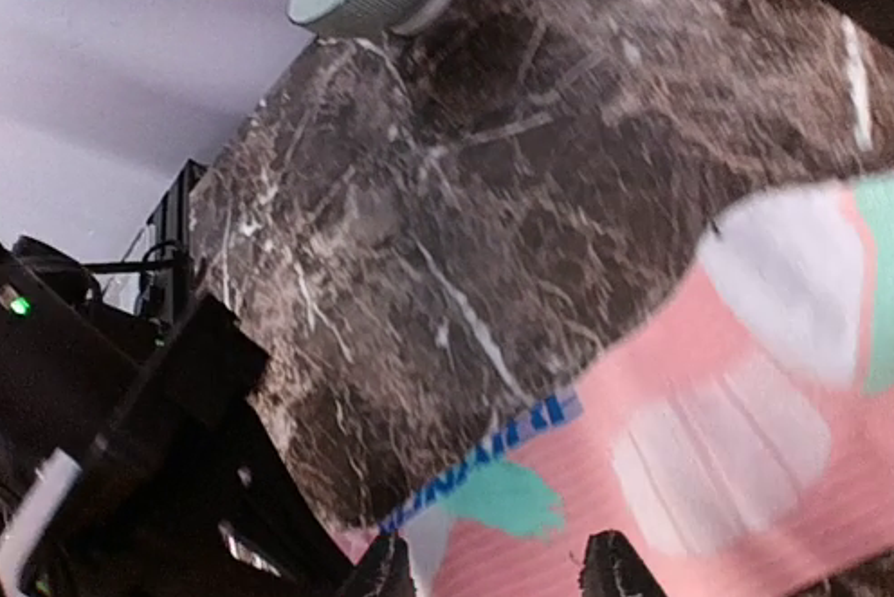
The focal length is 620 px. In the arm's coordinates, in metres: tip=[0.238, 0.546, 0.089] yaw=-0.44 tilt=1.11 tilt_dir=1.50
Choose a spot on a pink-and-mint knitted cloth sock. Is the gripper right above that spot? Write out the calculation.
Pink-and-mint knitted cloth sock: at (860, 377)
Going straight down, the gripper lands at: (664, 563)
Offset right in the picture ≈ 0.059 m
Offset up in the picture ≈ 0.033 m
Picture right, in the arm's axes = (cos(yaw), sin(yaw)) = (cos(-0.44), sin(-0.44)) = (0.905, -0.426)
Picture up, in the arm's axes = (-sin(yaw), cos(yaw)) = (0.426, 0.905)
Move = offset right · picture right + offset up · picture up = 0.059 · (0.905, -0.426) + 0.033 · (0.426, 0.905) = (0.067, 0.005) m
Target = tip + move = (0.238, 0.546) + (0.067, 0.005) = (0.305, 0.551) m
Distance to move = √(0.067² + 0.005²) = 0.067 m
Lined up (within 0.02 m)? 0.067 ≥ 0.02, so no
